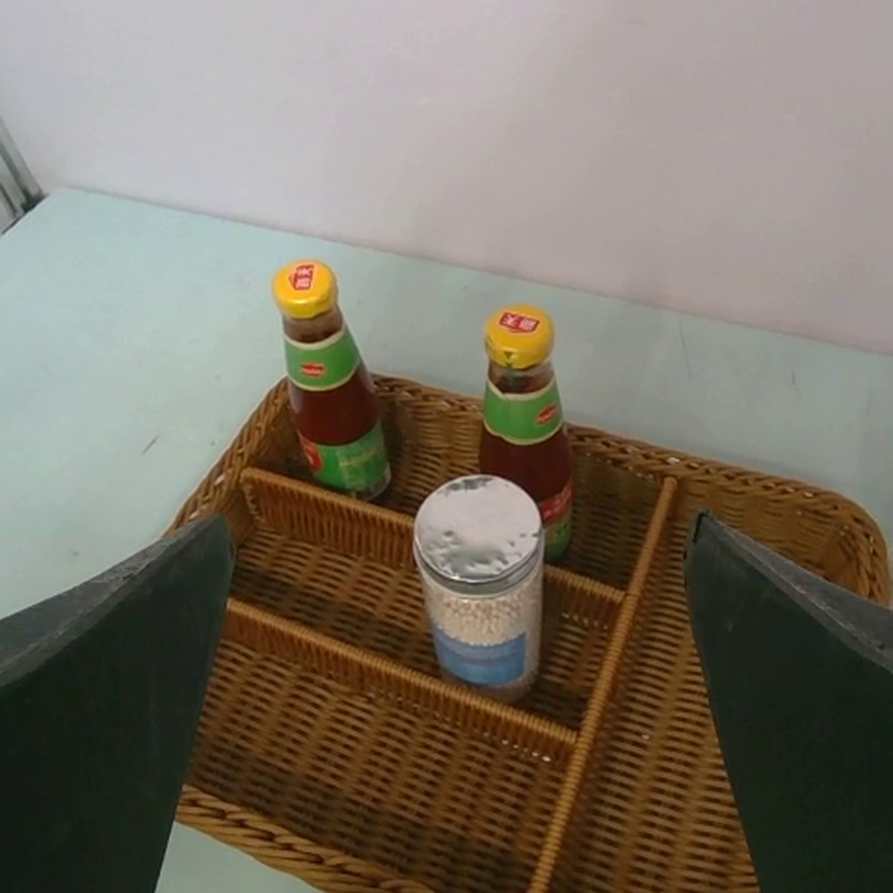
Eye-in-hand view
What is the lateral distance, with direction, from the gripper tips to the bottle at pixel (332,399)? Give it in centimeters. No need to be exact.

7 to the left

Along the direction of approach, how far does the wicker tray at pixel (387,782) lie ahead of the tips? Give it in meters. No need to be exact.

0.05

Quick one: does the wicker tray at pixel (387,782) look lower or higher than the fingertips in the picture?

lower

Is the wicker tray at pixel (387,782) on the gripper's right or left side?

left

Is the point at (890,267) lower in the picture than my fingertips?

no

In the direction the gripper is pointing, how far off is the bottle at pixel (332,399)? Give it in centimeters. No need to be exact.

23

